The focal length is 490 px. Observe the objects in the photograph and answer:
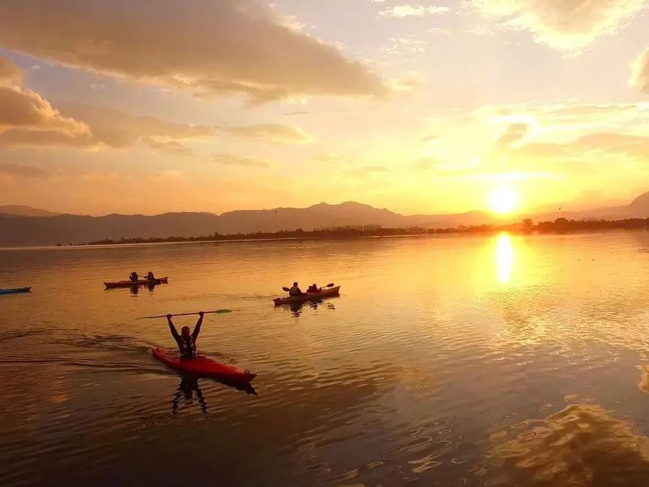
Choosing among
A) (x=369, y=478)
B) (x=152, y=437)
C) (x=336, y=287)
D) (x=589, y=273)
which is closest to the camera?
(x=369, y=478)

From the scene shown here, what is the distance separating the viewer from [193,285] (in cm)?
7065

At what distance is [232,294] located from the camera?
5869cm

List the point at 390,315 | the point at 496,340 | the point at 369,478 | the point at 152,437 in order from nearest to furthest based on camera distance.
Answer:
the point at 369,478 < the point at 152,437 < the point at 496,340 < the point at 390,315

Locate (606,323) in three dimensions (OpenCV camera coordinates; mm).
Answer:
(19904, 5675, 35179)

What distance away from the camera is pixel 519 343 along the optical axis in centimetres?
3020

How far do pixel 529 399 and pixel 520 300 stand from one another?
94.7 feet

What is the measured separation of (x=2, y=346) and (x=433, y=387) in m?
30.3

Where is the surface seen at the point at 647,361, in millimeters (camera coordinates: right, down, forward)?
(16446, 6036, 25394)

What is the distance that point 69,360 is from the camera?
98.5 feet

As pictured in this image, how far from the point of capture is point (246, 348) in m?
31.7

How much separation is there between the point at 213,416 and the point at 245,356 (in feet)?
31.0

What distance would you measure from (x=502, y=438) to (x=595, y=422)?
12.8 feet

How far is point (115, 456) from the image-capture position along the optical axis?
16.6 m

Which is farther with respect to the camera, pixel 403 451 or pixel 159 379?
pixel 159 379

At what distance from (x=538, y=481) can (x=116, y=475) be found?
12.7 m

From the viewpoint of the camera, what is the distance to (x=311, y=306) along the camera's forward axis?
48191 millimetres

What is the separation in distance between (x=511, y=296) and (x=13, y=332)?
1801 inches

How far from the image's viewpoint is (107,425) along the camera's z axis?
19399 mm

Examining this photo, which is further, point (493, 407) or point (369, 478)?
point (493, 407)

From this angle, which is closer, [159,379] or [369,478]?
[369,478]

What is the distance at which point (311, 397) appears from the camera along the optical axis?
71.1 ft

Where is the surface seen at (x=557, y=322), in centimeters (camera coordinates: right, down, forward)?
(1697, 579, 3617)
